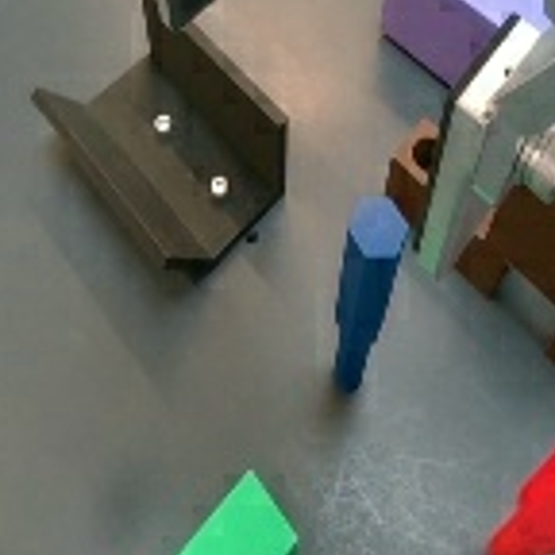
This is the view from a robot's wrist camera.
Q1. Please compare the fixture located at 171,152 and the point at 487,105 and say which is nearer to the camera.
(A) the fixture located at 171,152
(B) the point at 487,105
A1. (B) the point at 487,105

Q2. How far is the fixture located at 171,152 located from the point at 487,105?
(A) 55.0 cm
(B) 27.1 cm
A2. (B) 27.1 cm

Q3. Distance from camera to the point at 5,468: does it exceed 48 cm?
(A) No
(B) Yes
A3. (A) No

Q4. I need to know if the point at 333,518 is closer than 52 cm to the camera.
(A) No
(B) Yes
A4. (B) Yes

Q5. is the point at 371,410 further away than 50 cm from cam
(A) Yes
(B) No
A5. (B) No

